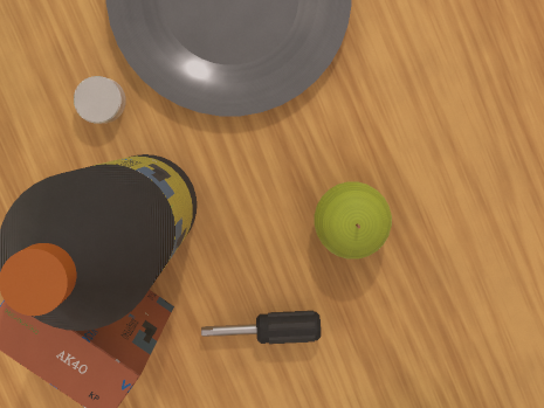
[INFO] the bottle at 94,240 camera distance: 0.37 m
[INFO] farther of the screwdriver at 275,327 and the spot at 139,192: The screwdriver at 275,327
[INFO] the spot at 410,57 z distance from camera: 0.63 m
